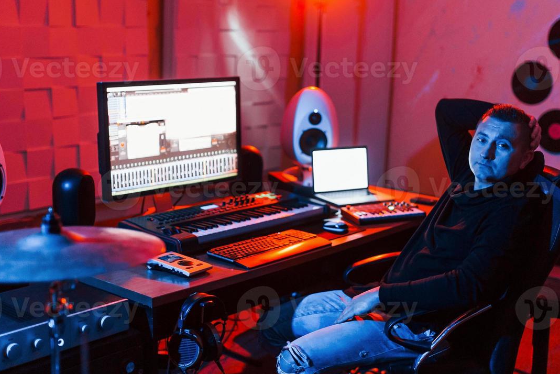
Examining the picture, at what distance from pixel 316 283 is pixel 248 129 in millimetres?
1451

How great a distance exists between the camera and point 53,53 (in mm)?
3290

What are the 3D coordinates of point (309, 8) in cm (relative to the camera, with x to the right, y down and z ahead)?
(20, -118, 461)

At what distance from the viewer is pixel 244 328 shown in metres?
3.63

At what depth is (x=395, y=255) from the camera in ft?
8.93

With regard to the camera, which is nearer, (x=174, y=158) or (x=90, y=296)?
(x=90, y=296)

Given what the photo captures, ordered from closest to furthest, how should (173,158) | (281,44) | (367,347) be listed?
1. (367,347)
2. (173,158)
3. (281,44)

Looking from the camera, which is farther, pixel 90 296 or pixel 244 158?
pixel 244 158

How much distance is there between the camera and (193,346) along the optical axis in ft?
7.17

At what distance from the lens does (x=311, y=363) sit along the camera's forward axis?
2.14 metres

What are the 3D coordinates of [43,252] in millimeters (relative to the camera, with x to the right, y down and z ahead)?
(-454, 125, 1333)

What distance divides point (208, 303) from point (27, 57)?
67.0 inches

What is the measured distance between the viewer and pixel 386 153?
5.25m

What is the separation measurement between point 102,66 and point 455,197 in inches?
78.6

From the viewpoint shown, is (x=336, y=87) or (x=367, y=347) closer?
(x=367, y=347)

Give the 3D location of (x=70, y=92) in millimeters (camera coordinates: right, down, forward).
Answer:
(-1013, -455, 3386)

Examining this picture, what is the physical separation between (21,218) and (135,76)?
941 millimetres

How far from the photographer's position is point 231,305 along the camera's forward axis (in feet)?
9.01

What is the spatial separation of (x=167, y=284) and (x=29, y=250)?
0.93 meters

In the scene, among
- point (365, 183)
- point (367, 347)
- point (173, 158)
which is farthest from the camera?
point (365, 183)

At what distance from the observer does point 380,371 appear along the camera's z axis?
157 cm

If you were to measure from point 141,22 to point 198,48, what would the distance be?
1.31 ft

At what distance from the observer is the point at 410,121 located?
5.10 m
